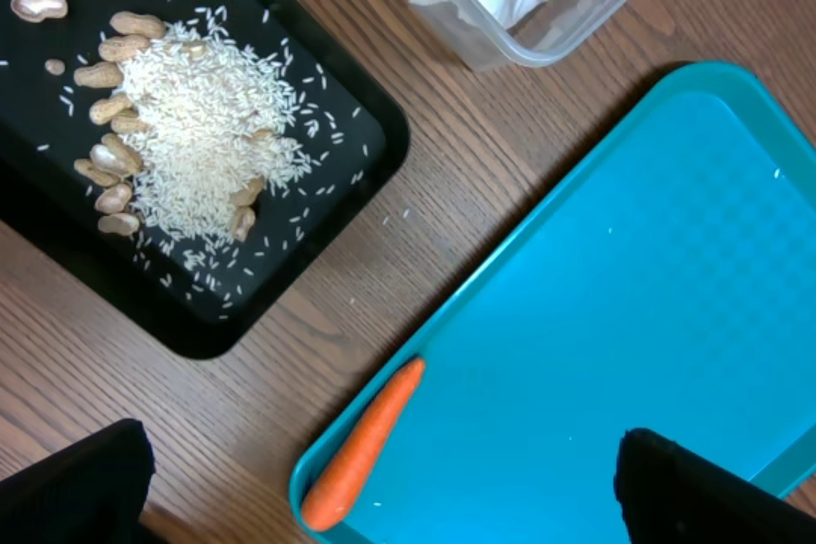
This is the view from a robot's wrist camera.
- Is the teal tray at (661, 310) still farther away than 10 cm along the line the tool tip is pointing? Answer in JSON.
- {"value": true}
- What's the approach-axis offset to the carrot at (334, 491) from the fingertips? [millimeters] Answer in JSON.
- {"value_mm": 155}
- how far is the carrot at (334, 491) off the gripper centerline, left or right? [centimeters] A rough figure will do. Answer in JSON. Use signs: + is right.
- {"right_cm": -3}
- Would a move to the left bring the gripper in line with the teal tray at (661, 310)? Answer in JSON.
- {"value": false}
